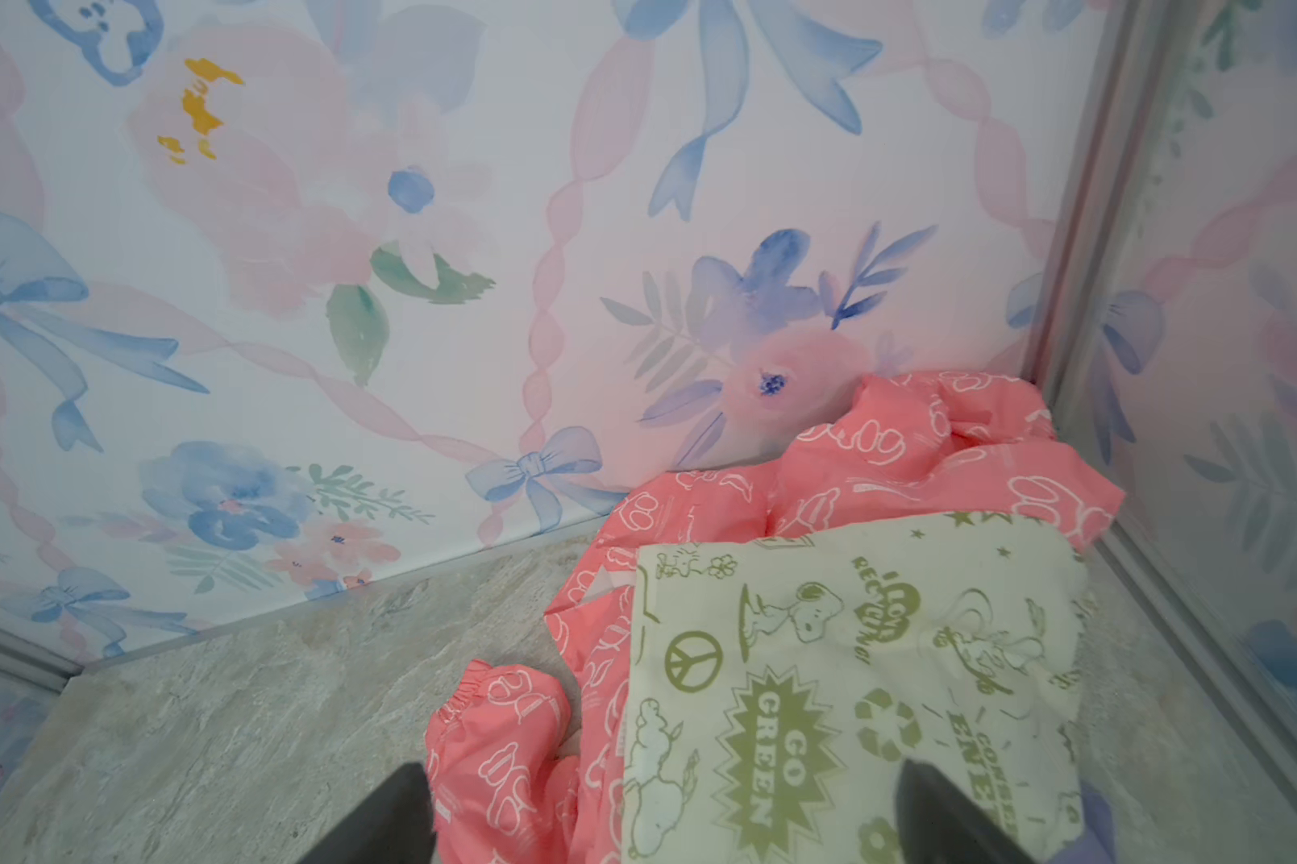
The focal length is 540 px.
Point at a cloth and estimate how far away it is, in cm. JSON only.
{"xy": [854, 650], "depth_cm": 29.0}
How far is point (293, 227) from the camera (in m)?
0.38
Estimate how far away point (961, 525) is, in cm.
30.2
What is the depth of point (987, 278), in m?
0.47
